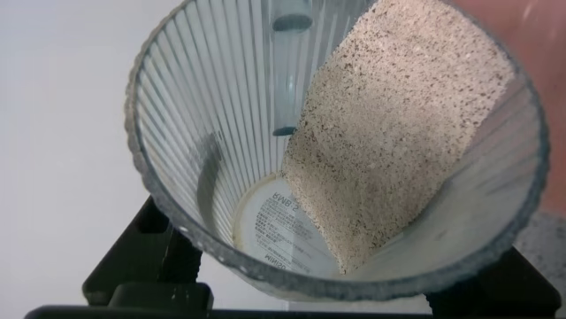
The camera is separated from pixel x=90, y=86 by 359 millimeters.
Pixel x=75, y=201 is at a depth of 369 millimeters.
Measured from the camera, pixel x=32, y=183 is 361 millimeters away.
The camera is separated from pixel x=63, y=142 by 362 millimeters.
Pixel x=63, y=142 and pixel x=90, y=86 sit about 80 millimeters from each other.
